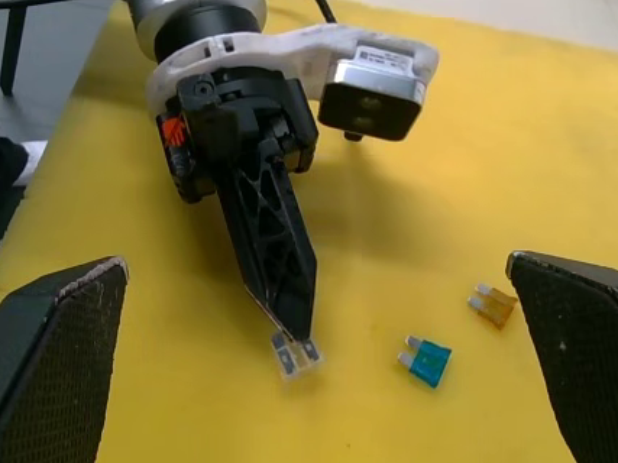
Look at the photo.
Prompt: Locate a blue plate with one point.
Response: No blue plate in view, so I can't say.

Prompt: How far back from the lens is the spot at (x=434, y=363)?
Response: It's about 23.5cm away.

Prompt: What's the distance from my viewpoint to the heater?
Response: I can't answer that: there isn't a heater in the photo.

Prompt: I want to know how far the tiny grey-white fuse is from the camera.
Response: The depth is 22.7cm.

